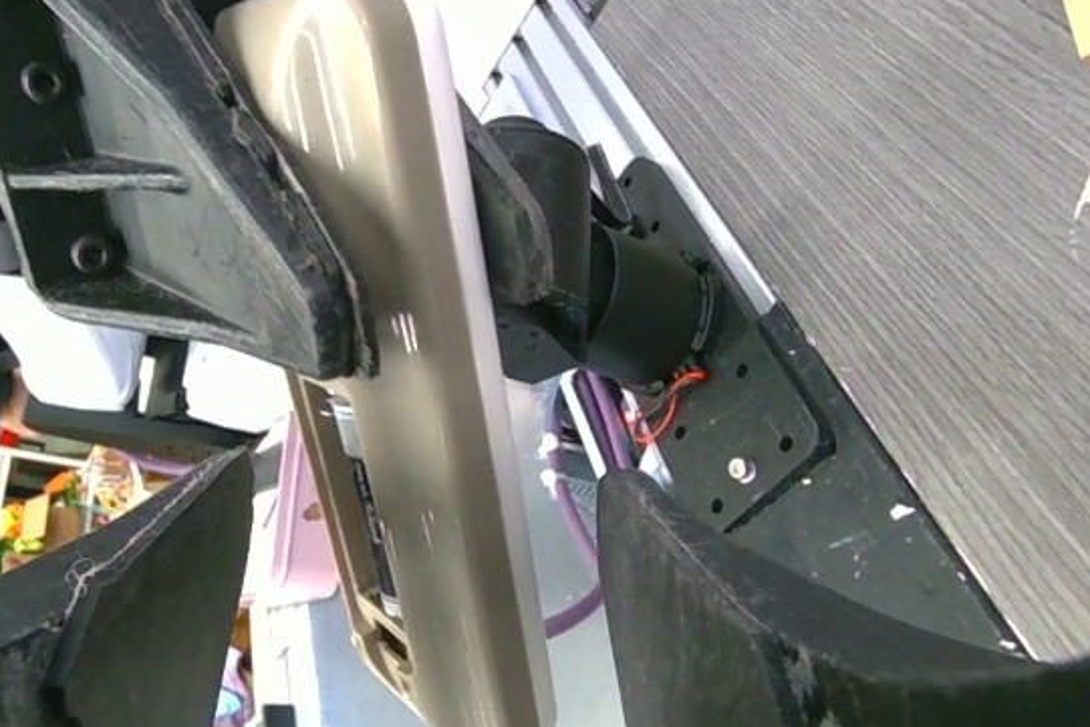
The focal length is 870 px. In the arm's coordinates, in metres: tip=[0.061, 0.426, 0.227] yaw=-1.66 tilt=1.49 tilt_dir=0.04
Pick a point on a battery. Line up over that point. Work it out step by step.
Battery: pixel (341, 407)
Spot straight below the gripper: (420, 479)
Offset right in the picture ≈ 0.010 m (as if seen from straight overhead; perspective puts the point's pixel left of the landing spot)
Offset up in the picture ≈ 0.004 m
Picture right, in the arm's axes = (cos(yaw), sin(yaw)) = (cos(-1.66), sin(-1.66)) = (-0.089, -0.996)
Picture up, in the arm's axes = (-sin(yaw), cos(yaw)) = (0.996, -0.089)
Move = offset right × picture right + offset up × picture up = 0.010 × (-0.089, -0.996) + 0.004 × (0.996, -0.089) = (0.003, -0.010) m
Goal = tip + move = (0.061, 0.426) + (0.003, -0.010) = (0.064, 0.416) m
Length of the move = √(0.003² + (-0.010)²) = 0.010 m
Already lined up (within 0.02 m)? 0.010 < 0.02, so yes
